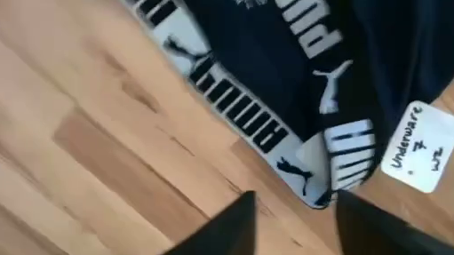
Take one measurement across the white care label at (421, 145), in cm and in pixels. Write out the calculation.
Real size ≈ 3.6 cm
Opposite edges: (394, 133), (447, 158)
Size in the image = √((447 − 394)² + (158 − 133)²) = 59 px
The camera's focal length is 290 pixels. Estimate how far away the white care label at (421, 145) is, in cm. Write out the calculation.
Distance = focal length × real size / size in the image = 290 × 3.6 / 59 = 17.7 cm
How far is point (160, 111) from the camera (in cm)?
21.1
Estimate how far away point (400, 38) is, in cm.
17.7
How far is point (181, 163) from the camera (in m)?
0.22
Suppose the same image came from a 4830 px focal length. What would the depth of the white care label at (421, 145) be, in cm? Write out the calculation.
Distance = focal length × real size / size in the image = 4830 × 3.6 / 59 = 294.7 cm
